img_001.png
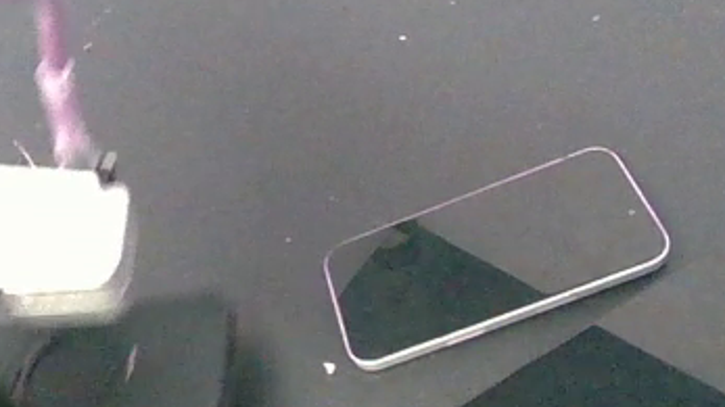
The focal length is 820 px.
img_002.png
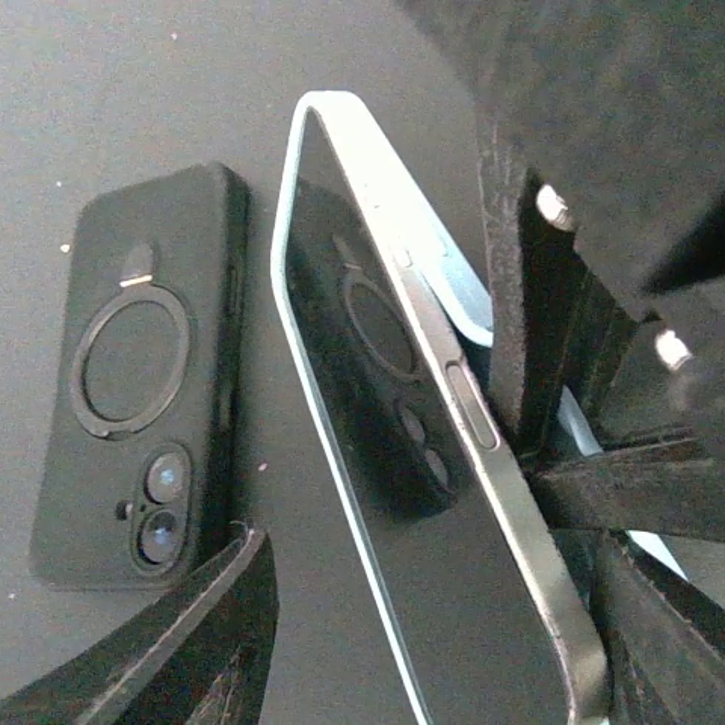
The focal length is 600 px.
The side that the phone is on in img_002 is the left.
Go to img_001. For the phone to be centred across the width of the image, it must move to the left.
